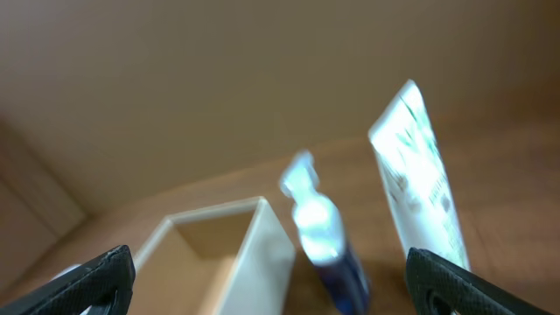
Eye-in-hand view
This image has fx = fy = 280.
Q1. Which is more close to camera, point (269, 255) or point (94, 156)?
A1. point (269, 255)

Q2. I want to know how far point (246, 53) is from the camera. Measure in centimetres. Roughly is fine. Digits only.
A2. 59

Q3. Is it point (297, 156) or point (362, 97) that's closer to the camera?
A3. point (362, 97)

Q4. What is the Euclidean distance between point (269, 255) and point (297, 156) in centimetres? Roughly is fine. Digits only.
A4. 36

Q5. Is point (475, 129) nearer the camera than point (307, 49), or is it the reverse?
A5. point (475, 129)

